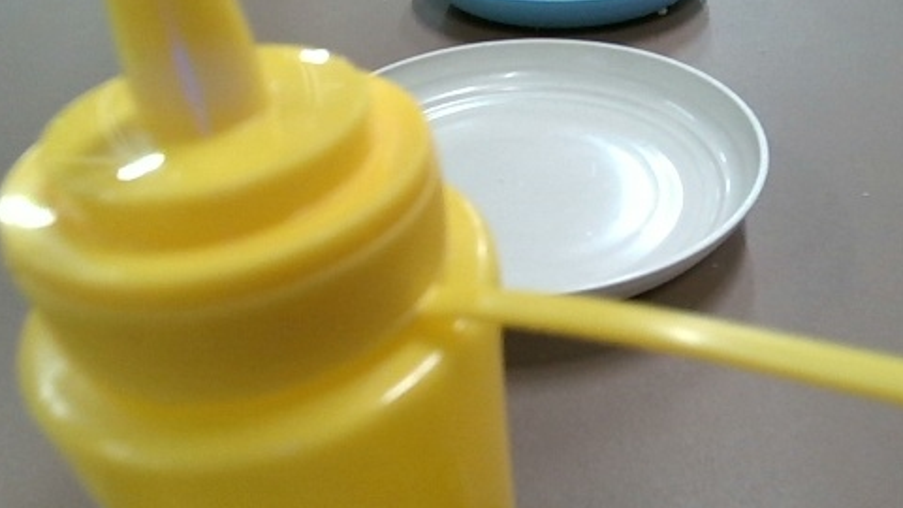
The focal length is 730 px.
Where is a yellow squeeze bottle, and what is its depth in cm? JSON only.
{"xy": [232, 228], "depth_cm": 5.5}
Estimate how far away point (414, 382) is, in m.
0.06
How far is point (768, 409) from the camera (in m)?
0.23
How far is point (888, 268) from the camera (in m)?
0.27
